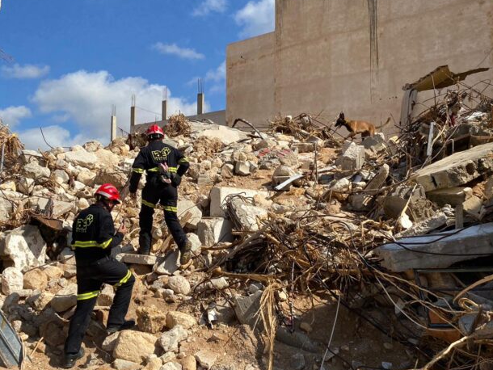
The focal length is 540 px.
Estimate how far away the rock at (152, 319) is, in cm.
435.2
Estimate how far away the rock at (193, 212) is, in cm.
633.0
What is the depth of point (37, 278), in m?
5.33
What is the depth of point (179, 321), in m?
4.38
